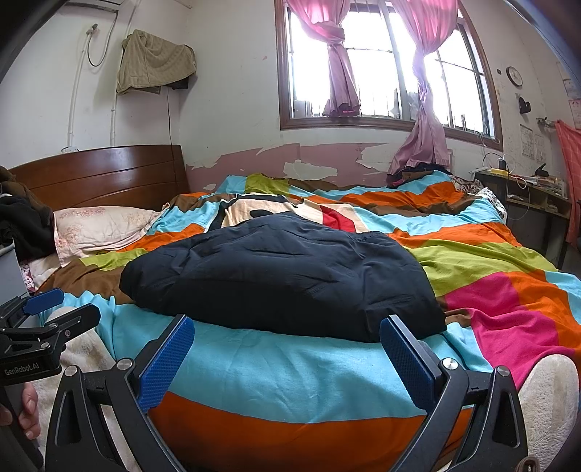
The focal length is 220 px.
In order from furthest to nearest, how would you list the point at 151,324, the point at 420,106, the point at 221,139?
the point at 221,139
the point at 420,106
the point at 151,324

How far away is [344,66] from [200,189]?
148.3cm

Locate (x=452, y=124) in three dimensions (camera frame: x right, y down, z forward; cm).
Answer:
(124.4, -95.5, 111.7)

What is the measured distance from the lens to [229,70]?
129.3 centimetres

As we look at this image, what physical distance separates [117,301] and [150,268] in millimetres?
139

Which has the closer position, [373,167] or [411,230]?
[411,230]

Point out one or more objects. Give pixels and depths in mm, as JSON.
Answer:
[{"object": "garment", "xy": [283, 279], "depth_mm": 278}]

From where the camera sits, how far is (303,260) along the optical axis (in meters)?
0.31

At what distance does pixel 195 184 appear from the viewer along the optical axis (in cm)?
173.6

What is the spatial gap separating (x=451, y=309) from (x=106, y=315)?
1.996 feet

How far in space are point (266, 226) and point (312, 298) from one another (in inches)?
6.93

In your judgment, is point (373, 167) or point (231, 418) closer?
point (231, 418)

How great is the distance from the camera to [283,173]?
153.2cm

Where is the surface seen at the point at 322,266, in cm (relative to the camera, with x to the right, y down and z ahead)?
(4.9, 2.0, 30.2)

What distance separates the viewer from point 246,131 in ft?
4.84

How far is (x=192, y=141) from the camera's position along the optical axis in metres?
1.59

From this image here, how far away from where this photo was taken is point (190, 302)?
0.956ft

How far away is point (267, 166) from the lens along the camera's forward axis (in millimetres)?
1542
